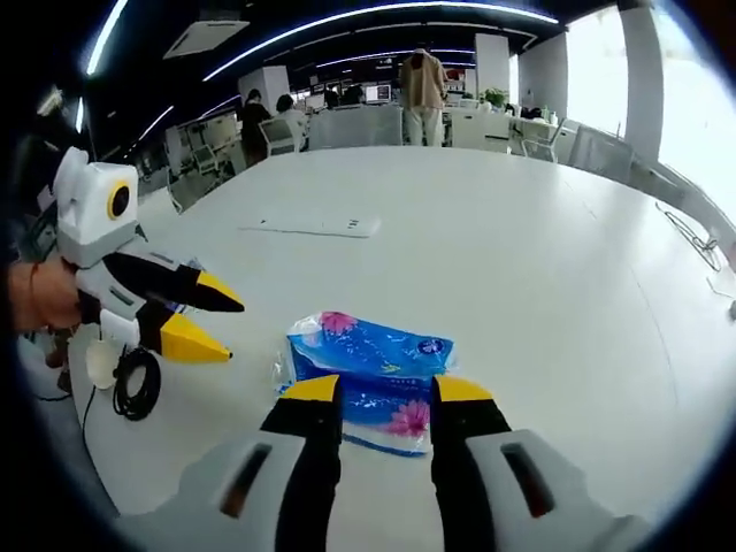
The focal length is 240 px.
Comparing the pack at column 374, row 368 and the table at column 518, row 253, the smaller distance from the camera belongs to the pack.
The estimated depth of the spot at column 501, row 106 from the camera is 2394 mm.
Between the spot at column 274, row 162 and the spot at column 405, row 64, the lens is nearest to the spot at column 274, row 162.
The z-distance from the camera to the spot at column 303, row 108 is 2834 mm.
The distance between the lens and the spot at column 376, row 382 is 164 mm.
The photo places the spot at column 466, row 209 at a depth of 396 mm.
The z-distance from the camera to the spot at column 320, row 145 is 996 mm.
